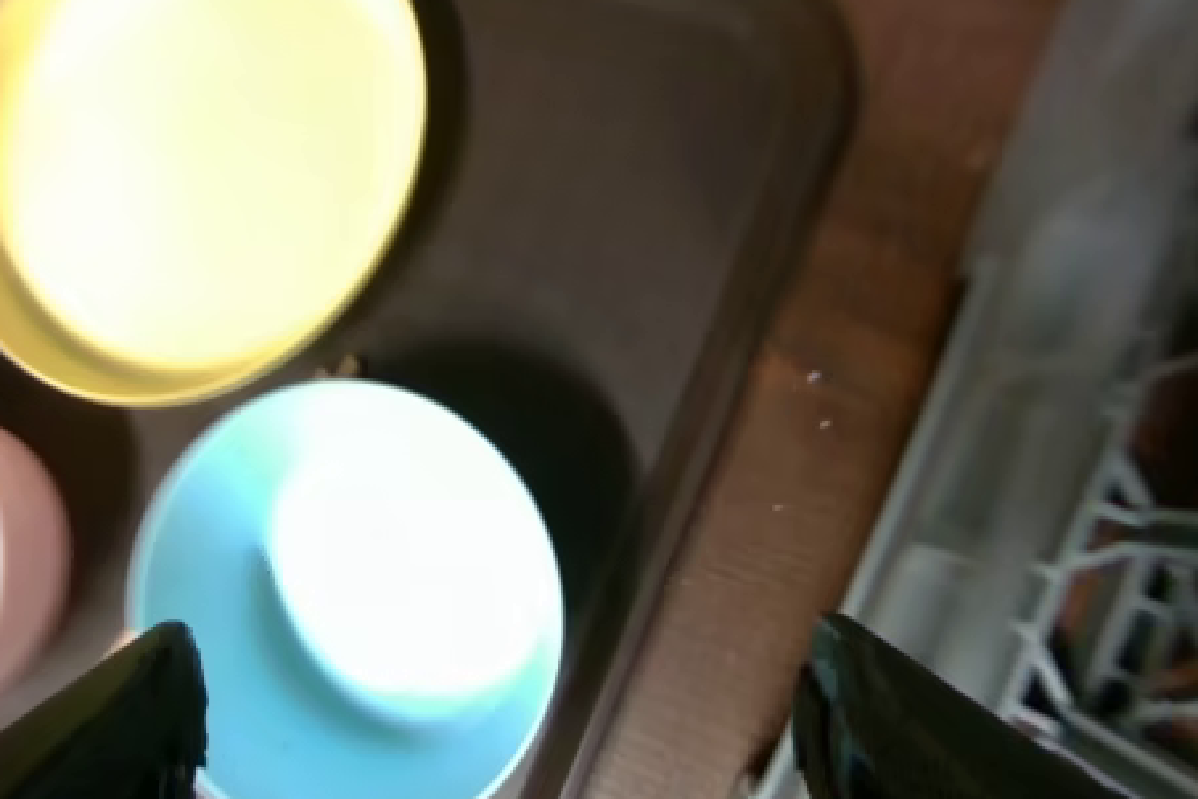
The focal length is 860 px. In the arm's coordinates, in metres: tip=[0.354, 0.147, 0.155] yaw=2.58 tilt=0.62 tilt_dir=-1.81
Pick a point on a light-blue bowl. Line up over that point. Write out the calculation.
Light-blue bowl: at (353, 609)
Where the gripper would land: (611, 582)
Error right in the picture ~ -0.080 m
Error up in the picture ~ -0.010 m
Picture right, in the arm's axes = (cos(yaw), sin(yaw)) = (cos(2.58), sin(2.58)) = (-0.846, 0.533)
Picture up, in the arm's axes = (-sin(yaw), cos(yaw)) = (-0.533, -0.846)
Move = error right * picture right + error up * picture up = -0.080 * (-0.846, 0.533) + (-0.010) * (-0.533, -0.846) = (0.073, -0.034) m
New position = tip + move = (0.354, 0.147) + (0.073, -0.034) = (0.427, 0.113) m
Distance to move = sqrt(0.073**2 + (-0.034)**2) = 0.081 m
Lined up before the move (within 0.02 m)? 0.081 >= 0.02, so no
